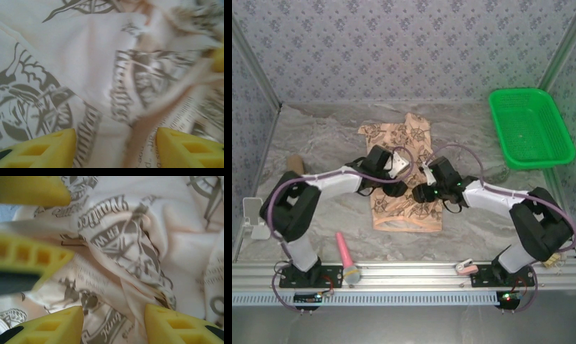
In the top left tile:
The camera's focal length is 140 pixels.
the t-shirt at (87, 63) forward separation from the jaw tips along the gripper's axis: 40 millimeters.
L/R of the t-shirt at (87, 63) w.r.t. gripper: Left.
